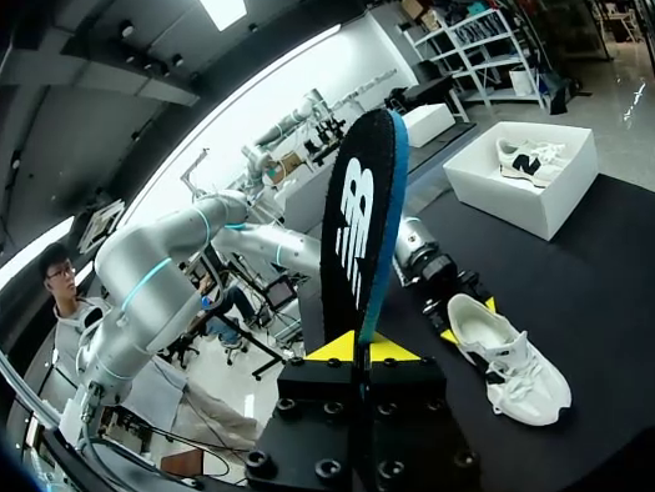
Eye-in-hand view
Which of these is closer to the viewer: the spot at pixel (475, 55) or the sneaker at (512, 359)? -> the sneaker at (512, 359)
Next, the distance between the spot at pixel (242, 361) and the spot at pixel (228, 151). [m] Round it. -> 3.4 m
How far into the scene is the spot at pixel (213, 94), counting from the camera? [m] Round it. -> 3.7 m
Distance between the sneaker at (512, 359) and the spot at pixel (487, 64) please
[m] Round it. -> 4.0 m
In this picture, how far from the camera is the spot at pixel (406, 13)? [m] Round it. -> 3.3 m
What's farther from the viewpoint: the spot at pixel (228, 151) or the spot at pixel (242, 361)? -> the spot at pixel (228, 151)
